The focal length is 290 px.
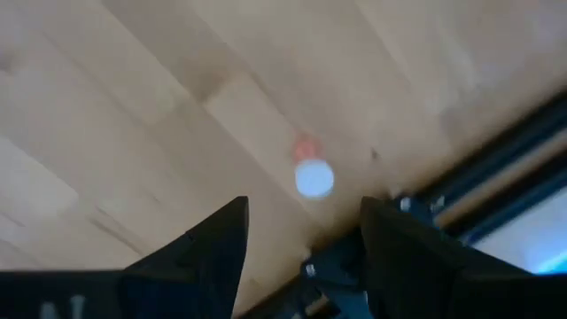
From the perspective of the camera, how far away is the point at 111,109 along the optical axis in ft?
0.785

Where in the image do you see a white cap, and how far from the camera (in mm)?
(312, 177), 198 mm

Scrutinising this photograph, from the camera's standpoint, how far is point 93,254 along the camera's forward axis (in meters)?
0.296

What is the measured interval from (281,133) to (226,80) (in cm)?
6.3

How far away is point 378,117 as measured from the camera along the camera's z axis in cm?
24.6

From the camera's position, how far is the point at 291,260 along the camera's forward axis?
0.302 m

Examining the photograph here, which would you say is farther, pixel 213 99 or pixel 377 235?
pixel 213 99

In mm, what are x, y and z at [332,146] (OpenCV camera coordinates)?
(44, -11, 255)

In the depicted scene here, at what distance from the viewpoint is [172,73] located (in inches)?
9.01

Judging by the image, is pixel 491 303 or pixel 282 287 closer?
pixel 491 303

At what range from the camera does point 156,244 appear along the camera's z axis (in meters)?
0.292

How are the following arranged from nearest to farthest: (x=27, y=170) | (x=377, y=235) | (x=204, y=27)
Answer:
1. (x=377, y=235)
2. (x=204, y=27)
3. (x=27, y=170)

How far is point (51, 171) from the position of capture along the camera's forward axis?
0.259 m

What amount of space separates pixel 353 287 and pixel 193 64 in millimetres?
245

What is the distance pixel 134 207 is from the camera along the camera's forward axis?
0.275 meters

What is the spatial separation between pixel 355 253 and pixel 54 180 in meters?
0.286

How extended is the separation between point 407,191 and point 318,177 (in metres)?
0.122

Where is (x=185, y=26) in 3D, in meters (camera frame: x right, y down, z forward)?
(-0.072, -0.100, 0.216)
